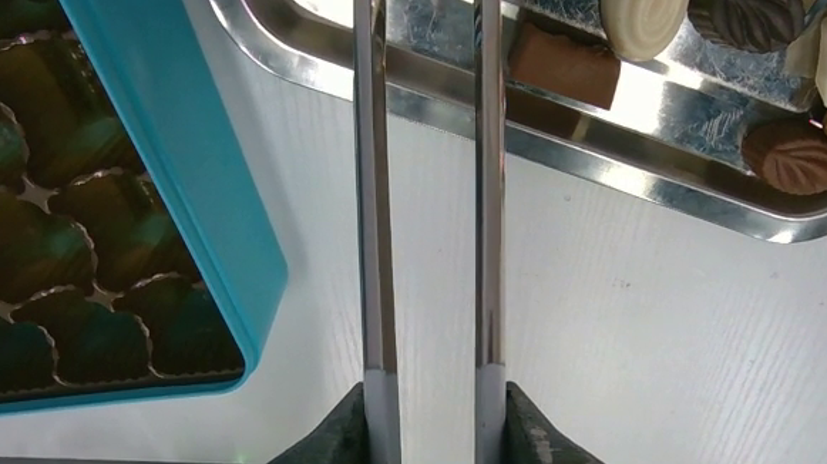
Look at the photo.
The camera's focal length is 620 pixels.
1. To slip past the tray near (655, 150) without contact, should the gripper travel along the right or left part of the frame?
Left
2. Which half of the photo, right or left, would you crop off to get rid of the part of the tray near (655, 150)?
Right
